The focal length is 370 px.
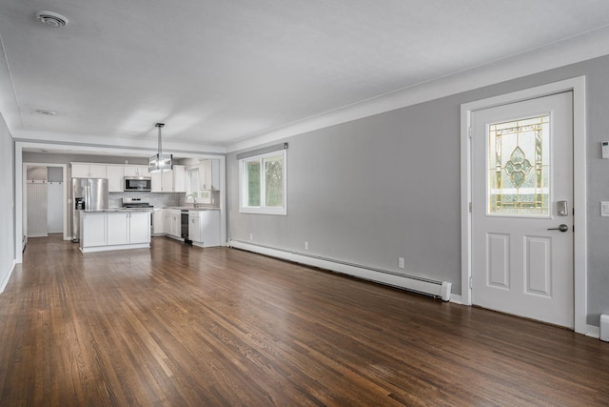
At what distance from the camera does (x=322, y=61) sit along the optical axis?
3.45 metres

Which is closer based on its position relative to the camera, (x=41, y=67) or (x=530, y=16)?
(x=530, y=16)

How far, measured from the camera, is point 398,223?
4.58m

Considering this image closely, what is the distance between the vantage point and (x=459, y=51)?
323cm

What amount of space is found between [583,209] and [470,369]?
1.71 m

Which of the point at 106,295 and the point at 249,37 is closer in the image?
the point at 249,37

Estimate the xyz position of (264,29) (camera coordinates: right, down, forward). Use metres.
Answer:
(-0.30, -1.31, 2.75)

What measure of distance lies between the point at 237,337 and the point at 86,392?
1095mm

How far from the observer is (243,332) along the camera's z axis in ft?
10.0

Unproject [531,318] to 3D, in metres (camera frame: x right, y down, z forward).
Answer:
(2.08, 1.05, 3.36)

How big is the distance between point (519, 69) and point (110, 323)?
4391 millimetres

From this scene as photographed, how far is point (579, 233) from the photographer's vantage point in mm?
3021

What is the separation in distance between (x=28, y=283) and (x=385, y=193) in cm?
488

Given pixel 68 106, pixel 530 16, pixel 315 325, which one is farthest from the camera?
pixel 68 106

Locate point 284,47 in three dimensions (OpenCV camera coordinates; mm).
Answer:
(-173, -1318, 3098)

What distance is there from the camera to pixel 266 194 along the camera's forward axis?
7477 millimetres

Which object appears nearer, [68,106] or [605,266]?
[605,266]

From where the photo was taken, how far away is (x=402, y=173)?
178 inches

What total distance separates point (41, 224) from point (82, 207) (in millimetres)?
2490

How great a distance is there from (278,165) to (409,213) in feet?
10.9

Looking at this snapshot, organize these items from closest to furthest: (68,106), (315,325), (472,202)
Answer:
(315,325) → (472,202) → (68,106)

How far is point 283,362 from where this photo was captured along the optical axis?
2484mm

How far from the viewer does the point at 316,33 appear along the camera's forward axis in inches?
112
